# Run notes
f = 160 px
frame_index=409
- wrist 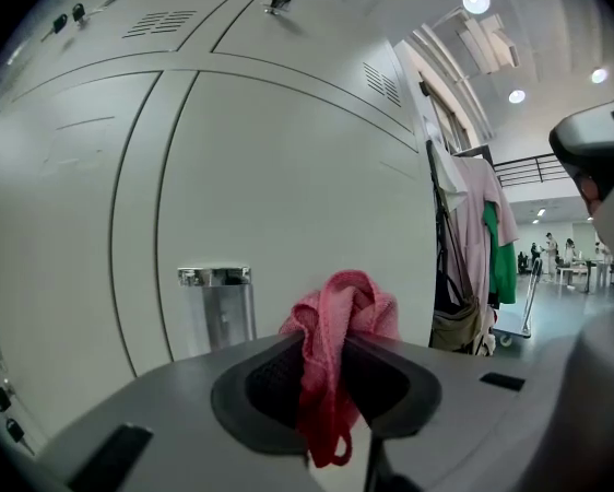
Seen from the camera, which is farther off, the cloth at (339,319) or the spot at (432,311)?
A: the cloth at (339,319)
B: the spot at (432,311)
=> B
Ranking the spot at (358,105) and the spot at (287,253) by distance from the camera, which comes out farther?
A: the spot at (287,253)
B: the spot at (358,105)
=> B
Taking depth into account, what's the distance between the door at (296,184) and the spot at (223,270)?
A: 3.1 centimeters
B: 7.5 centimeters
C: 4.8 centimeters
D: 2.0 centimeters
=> B
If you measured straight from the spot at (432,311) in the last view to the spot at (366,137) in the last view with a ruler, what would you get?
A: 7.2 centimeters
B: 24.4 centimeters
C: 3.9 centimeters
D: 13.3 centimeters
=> B
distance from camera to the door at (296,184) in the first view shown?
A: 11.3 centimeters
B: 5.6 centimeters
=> A
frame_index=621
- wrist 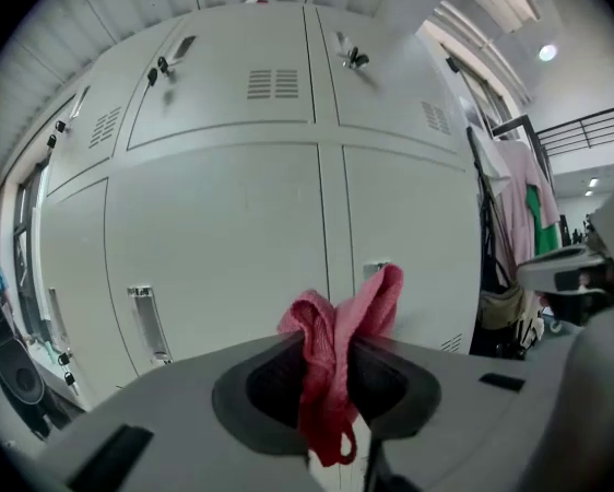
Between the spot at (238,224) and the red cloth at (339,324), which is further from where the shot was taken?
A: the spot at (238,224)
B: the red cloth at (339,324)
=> A
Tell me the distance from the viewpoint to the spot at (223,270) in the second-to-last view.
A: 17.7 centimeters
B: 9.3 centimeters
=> B
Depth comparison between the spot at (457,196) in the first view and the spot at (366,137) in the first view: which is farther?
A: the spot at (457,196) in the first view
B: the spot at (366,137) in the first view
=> A
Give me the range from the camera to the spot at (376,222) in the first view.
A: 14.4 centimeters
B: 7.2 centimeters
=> A
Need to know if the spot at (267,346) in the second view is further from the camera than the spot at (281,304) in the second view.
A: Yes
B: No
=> B
